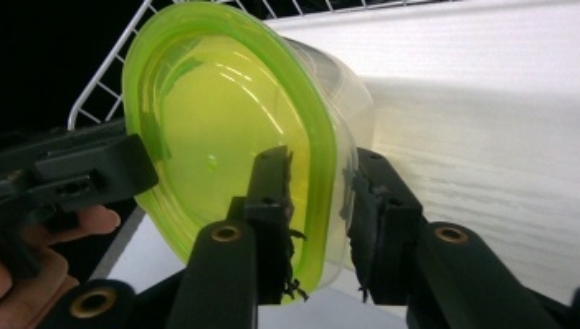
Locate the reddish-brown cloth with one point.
not in view
